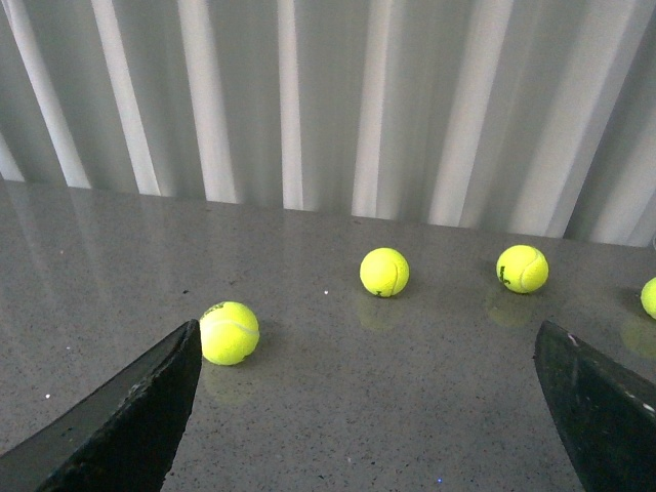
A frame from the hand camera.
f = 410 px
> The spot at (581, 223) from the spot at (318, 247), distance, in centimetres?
48.9 cm
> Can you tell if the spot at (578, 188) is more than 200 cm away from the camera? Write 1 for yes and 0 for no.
0
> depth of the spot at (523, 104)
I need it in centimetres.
64.7 cm
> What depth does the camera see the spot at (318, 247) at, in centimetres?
67.3 cm
